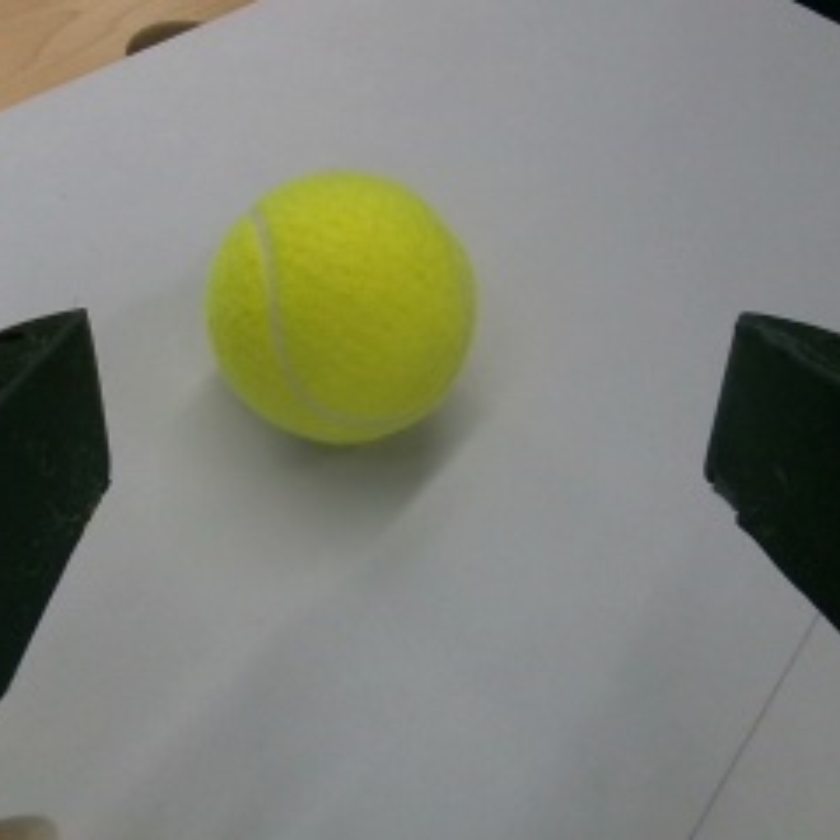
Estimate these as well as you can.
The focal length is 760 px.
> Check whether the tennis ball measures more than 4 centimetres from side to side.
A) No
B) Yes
B) Yes
